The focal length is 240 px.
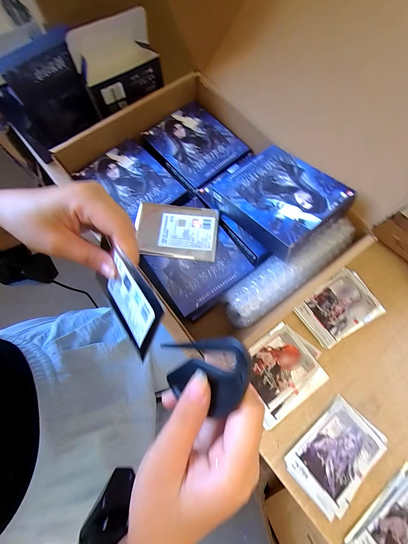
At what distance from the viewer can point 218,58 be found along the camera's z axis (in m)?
0.32

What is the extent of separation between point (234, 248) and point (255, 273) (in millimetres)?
44

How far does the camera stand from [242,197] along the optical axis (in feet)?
0.89

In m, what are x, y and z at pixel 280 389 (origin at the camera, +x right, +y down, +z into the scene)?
(0.094, 0.145, 0.297)

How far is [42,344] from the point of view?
408mm

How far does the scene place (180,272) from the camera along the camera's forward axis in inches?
11.14

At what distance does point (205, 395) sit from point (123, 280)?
10.6cm

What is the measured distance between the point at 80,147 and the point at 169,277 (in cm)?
21.1

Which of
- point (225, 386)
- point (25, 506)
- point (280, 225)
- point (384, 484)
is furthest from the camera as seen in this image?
point (25, 506)

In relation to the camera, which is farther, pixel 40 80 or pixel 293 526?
pixel 293 526

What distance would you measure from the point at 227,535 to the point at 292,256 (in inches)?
42.59

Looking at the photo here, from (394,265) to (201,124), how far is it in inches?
13.69

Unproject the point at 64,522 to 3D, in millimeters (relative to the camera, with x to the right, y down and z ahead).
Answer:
(-204, 365, 353)

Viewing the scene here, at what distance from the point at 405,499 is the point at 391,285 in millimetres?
250

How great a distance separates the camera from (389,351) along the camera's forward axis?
0.32m

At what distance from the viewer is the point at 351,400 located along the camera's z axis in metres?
0.30

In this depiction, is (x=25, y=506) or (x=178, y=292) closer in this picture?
(x=178, y=292)

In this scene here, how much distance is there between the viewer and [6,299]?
109.9cm

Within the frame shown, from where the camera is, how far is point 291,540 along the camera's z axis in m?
0.49

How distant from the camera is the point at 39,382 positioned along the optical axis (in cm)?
35.5

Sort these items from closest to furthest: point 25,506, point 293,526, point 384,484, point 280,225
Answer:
point 280,225
point 384,484
point 25,506
point 293,526

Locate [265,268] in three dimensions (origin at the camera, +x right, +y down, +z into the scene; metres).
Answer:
(0.068, -0.004, 0.267)
